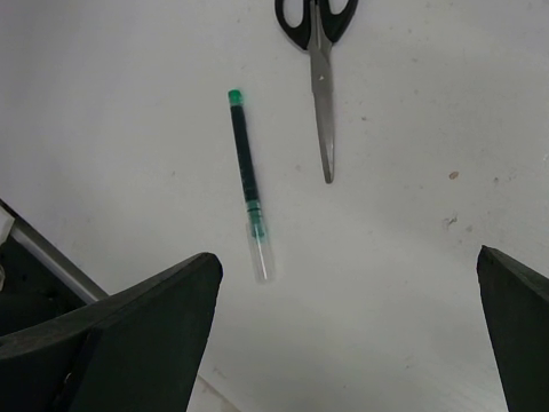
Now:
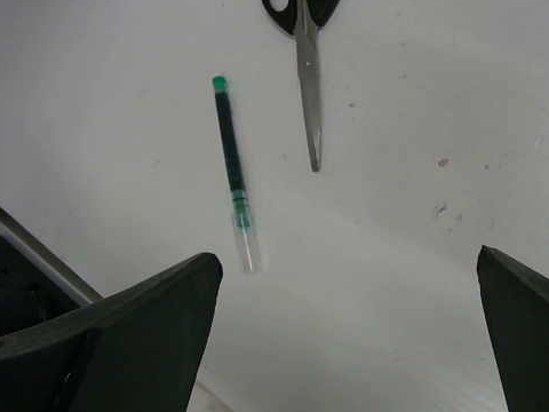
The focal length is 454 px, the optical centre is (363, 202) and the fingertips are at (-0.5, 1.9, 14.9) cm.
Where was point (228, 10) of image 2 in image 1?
[243, 26]
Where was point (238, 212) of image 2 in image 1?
[253, 222]
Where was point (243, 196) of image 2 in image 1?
[258, 206]
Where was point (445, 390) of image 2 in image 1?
[455, 398]
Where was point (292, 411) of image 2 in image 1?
out of view
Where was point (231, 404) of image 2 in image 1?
[245, 410]
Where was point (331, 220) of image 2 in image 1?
[343, 230]
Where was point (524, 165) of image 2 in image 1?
[533, 178]
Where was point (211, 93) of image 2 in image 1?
[226, 106]
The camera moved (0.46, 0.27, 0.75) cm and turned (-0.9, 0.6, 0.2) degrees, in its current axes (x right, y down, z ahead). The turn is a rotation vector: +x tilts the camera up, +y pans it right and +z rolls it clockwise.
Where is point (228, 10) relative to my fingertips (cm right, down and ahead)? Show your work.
Match in image 1: (243, 26)
Lens distortion: small
With the camera's turn undone = (243, 26) rotated by (0.9, -0.6, -0.2) degrees = (236, 18)
Disparity in x = 236 - 228 = 8 px, too small to triangulate
Estimated depth ≈ 33.2 cm
Right of the camera ≈ -10.0 cm
Down from the camera ≈ -14.2 cm
Offset = (right, down, depth) - fingertips = (-10.0, -14.2, 33.2) - (-0.5, 1.9, 14.9) = (-9.5, -16.1, 18.3) cm
Would closing now pinch that exact spot? no
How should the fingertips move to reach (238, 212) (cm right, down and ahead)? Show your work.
Match in image 1: (253, 222)
Lens distortion: small
With the camera's turn undone = (253, 222) rotated by (0.9, -0.6, -0.2) degrees = (248, 215)
Disparity in x = 248 - 238 = 10 px
Pixels from centre = 248 - 363 = -115 px
Depth = (focal length · move right - pixels from centre · move ahead) / disparity = (454 · 0.46 - (-115) · 0.75) / 10 = (208.84 - (-86.25)) / 10 = 295.09 / 10 = 29.5 cm
Right of the camera = (x - centre x) · depth / focal length = (238 - 363) · 29.5 / 454 = -8.1 cm
Down from the camera = (y - centre y) · depth / focal length = (212 - 202) · 29.5 / 454 = 0.6 cm
Offset = (right, down, depth) - fingertips = (-8.1, 0.6, 29.5) - (-0.5, 1.9, 14.9) = (-7.6, -1.3, 14.6) cm
Would closing now pinch that exact spot? no
